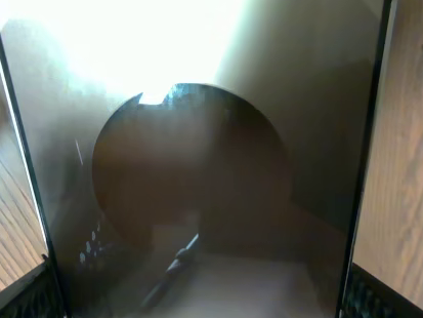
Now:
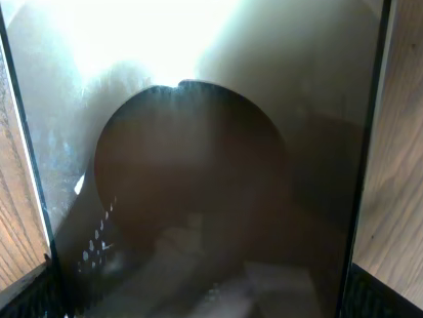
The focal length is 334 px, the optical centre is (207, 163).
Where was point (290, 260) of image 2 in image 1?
moved
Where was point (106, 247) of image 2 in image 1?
moved
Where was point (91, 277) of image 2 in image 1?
moved
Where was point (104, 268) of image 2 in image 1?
moved
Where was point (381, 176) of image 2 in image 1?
[399, 229]
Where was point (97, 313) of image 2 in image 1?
moved
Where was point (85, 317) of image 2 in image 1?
moved
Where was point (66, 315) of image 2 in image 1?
on the gripper
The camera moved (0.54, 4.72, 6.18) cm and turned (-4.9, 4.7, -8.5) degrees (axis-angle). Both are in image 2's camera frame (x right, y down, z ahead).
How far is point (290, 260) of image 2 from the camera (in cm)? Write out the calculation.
In image 1: it moved, so can't triangulate
Depth by eye ≈ 8.8 cm
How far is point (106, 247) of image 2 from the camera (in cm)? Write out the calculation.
In image 1: it moved, so can't triangulate
Depth by eye ≈ 8.6 cm
